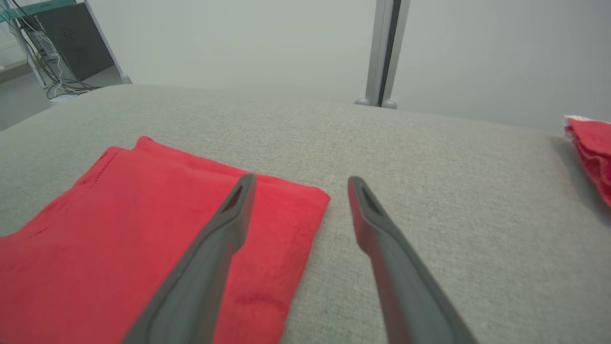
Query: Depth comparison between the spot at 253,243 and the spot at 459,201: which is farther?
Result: The spot at 459,201 is more distant.
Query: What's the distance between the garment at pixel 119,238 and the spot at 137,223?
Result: About 0.014 m, straight-line.
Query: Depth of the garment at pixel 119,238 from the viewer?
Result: It's about 0.150 m away.
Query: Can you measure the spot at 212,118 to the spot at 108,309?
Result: I get 0.250 m.
